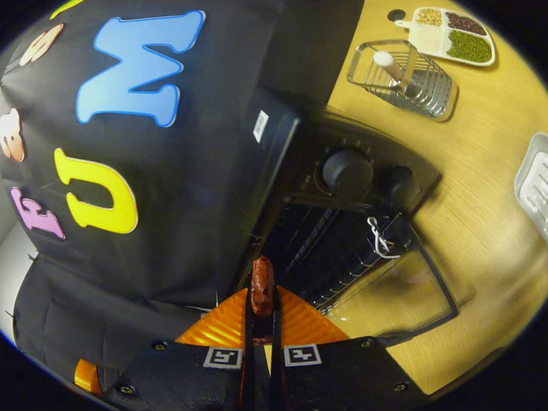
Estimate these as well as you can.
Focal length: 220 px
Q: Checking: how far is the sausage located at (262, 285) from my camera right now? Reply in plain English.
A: Around 11.0cm.
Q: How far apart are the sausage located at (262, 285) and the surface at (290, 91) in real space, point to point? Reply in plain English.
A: About 42.7cm.
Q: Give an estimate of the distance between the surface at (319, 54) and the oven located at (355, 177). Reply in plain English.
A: 39.5cm or so.
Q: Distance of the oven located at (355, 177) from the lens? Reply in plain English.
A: The depth is 13.6cm.
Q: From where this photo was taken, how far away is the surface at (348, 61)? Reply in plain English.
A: I'd estimate 33.2cm.
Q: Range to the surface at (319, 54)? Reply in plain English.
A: Looks like 33.3cm.
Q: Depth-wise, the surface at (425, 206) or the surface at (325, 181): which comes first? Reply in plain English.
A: the surface at (325, 181)
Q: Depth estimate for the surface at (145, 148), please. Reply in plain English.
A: The surface at (145, 148) sits about 42.4cm away.
